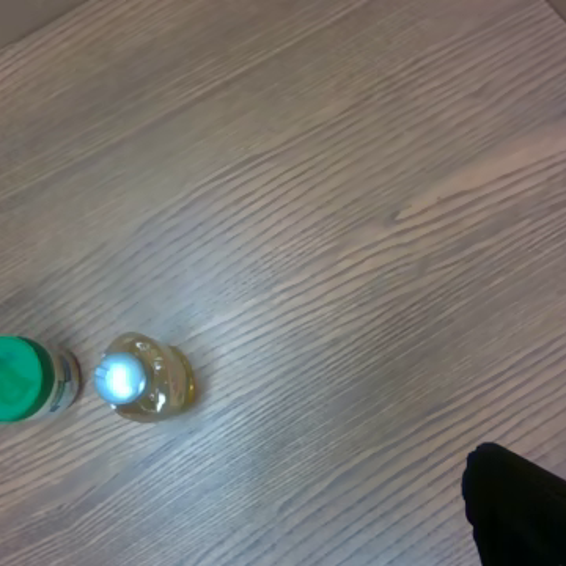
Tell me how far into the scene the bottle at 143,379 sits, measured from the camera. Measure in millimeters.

About 366 millimeters.

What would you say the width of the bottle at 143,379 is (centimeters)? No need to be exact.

About 6 centimeters.

